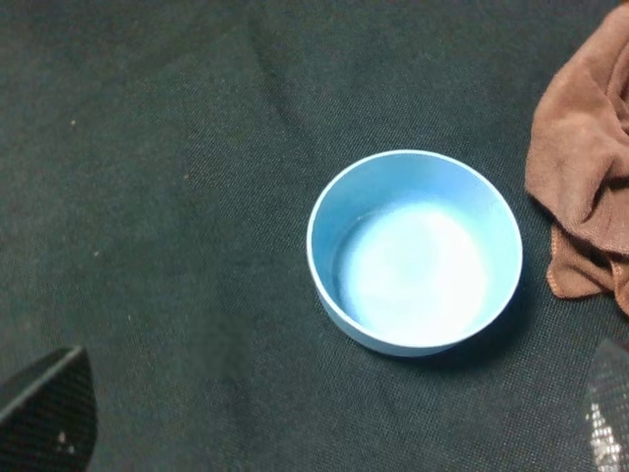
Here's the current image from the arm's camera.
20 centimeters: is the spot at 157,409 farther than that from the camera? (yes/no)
Yes

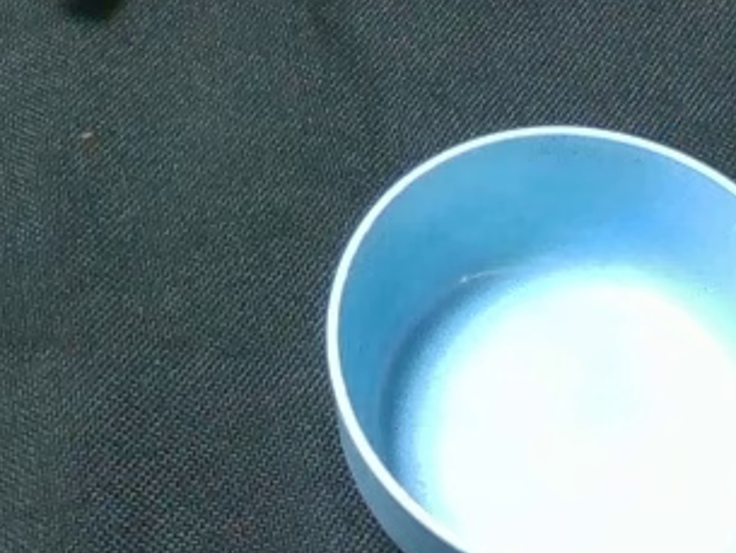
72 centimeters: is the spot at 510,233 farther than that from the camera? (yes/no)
No

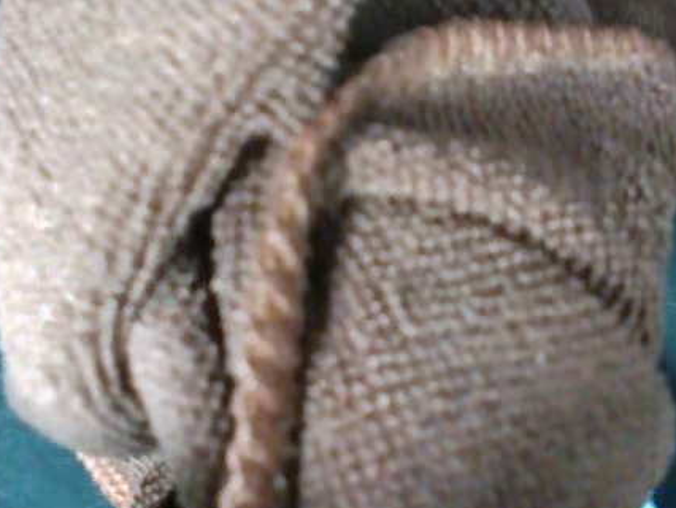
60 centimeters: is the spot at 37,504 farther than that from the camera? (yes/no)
No

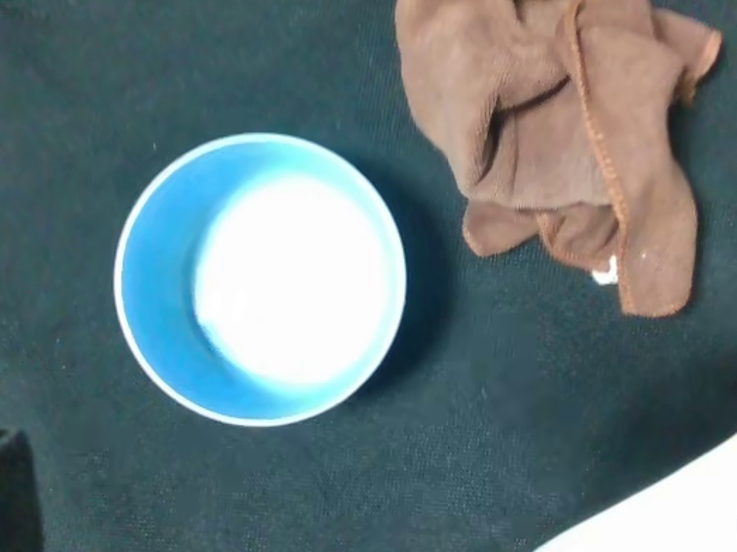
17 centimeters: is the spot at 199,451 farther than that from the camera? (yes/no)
Yes

